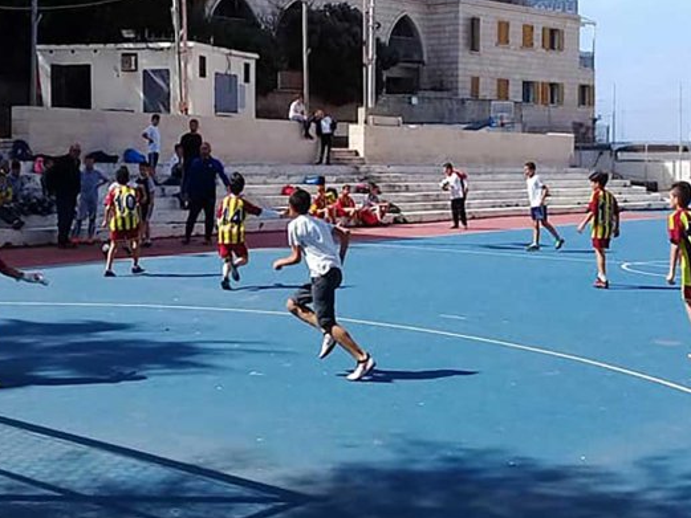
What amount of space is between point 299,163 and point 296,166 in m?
0.79

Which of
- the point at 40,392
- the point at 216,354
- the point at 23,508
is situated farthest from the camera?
the point at 216,354

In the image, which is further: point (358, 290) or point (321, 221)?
point (358, 290)

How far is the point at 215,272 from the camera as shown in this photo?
63.6 feet

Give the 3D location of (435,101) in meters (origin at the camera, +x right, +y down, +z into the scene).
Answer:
(4.35, -7.61, 56.76)

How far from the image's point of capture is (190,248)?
76.9 feet

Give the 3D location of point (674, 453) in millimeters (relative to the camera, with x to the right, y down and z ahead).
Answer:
(2268, 1342, 8179)

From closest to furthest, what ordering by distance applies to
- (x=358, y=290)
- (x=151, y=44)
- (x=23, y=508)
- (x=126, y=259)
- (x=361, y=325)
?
(x=23, y=508), (x=361, y=325), (x=358, y=290), (x=126, y=259), (x=151, y=44)

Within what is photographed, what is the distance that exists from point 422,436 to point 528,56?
5793cm

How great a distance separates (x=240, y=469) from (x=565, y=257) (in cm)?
1601

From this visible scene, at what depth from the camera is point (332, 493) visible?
7.19m

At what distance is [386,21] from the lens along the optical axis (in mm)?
58930

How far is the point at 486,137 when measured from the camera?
44.0 metres

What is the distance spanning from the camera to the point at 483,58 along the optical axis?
61829mm

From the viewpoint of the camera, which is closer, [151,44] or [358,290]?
[358,290]

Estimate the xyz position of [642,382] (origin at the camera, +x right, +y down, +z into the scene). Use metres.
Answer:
(2.67, 1.11, 10.64)

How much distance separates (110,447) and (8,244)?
52.5 feet

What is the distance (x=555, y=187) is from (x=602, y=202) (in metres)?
24.8

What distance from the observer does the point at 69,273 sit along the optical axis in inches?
753

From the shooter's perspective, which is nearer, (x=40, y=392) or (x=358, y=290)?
(x=40, y=392)

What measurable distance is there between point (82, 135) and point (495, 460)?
23.4m

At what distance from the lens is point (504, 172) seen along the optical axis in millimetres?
43089

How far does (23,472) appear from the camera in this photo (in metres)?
7.64
